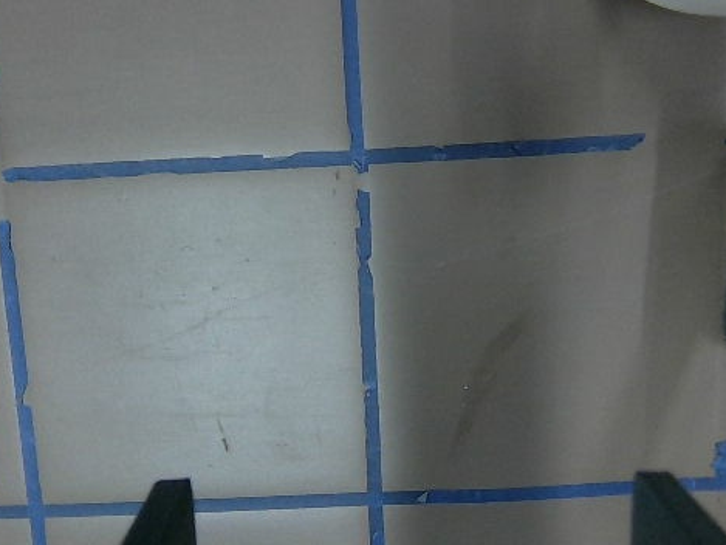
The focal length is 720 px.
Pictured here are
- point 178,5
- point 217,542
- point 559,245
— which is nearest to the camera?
point 178,5

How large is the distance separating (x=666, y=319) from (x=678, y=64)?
168 millimetres

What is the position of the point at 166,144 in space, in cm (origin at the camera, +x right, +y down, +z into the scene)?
(-12.9, -8.4, 46.5)

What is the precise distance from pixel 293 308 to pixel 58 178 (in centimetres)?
17.8

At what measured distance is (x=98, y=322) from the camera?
1.602ft

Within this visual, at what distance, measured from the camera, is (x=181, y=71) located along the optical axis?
0.457 m

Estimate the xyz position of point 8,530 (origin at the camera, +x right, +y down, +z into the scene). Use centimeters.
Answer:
(-25.3, 18.4, 51.7)

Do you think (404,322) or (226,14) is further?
(404,322)

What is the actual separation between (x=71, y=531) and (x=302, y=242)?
0.267 meters

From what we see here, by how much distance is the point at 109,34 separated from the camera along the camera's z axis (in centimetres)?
45.2

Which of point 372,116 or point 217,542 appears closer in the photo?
point 372,116

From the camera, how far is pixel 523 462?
50.8 centimetres

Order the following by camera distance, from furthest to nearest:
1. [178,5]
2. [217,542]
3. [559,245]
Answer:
[217,542], [559,245], [178,5]

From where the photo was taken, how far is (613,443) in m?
0.505

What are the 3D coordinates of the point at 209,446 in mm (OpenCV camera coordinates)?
(-107, 121, 505)

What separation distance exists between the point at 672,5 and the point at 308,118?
0.229 metres

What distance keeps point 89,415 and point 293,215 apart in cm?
20.0

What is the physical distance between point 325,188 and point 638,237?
21.0 centimetres

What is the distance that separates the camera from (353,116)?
1.518ft

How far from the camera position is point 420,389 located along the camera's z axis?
49.8 centimetres

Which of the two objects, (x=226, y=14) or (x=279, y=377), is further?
(x=279, y=377)

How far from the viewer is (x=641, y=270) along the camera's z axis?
482 millimetres

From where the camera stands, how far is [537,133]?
465 mm
